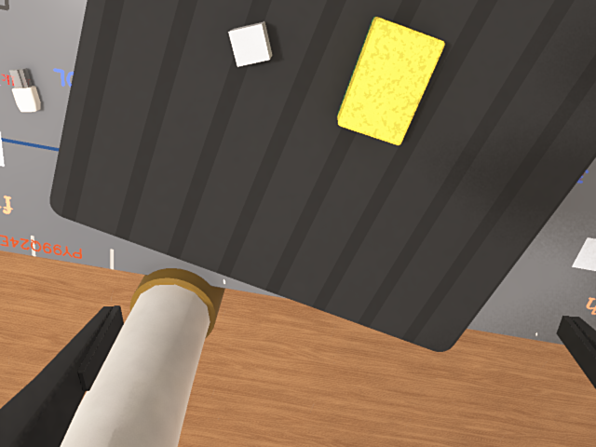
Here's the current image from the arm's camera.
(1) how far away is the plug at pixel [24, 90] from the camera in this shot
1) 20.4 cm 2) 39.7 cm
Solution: 2)
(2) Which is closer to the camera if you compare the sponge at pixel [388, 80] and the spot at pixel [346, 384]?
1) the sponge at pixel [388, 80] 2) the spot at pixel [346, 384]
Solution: 1)
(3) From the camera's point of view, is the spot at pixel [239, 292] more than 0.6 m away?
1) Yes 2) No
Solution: 1)
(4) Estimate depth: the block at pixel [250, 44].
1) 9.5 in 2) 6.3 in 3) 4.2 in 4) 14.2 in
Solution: 4)
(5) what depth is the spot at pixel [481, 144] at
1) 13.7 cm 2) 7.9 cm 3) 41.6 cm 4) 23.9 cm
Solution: 3)
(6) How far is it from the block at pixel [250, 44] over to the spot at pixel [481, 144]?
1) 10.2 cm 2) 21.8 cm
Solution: 2)
